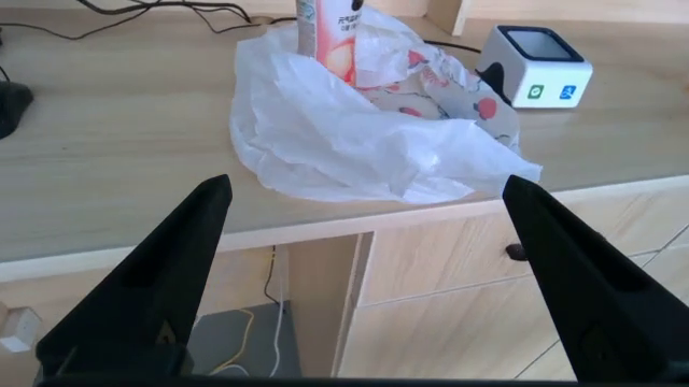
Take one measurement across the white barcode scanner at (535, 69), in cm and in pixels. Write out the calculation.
Physical size ≈ 14.0 cm
Edge pixels: (484, 46), (583, 91)
Size in the image = √((583 − 484)² + (91 − 46)²) = 109 px
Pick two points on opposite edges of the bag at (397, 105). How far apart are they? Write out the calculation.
Physical size ≈ 29.3 cm
Edge pixels: (233, 103), (509, 107)
Size in the image = √((509 − 233)² + (107 − 103)²) = 276 px
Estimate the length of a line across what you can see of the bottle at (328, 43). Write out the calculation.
Physical size ≈ 5.6 cm
Edge pixels: (298, 43), (354, 43)
Size in the image = 354 − 298 = 56 px
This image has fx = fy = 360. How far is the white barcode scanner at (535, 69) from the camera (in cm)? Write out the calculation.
Distance = focal length × physical size / size in the image = 360 × 14.0 / 109 = 46.2 cm
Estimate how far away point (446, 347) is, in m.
0.579
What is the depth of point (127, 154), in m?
0.320
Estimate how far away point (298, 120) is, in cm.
25.6
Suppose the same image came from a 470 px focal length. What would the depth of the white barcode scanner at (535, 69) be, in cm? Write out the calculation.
Distance = focal length × physical size / size in the image = 470 × 14.0 / 109 = 60.4 cm
